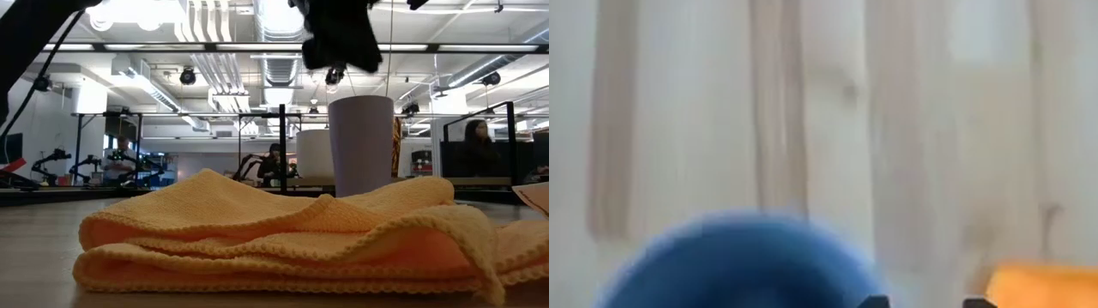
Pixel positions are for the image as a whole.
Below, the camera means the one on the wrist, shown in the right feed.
- Tell me how far it is between pixel 998,95 and pixel 806,81. [millimetres] Return JSON.
- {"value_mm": 101}
- What's the z-distance of pixel 998,95 from the camera? [millimetres] Return JSON.
- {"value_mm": 299}
- Could you tell me how far apart pixel 991,156 and pixel 982,268 really are? [millimetres] Return JSON.
- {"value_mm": 59}
- What depth does the camera see pixel 590,127 at? [millimetres] Return JSON.
- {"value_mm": 277}
- Depth estimate for pixel 806,81, please. [millimetres] Return JSON.
- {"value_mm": 292}
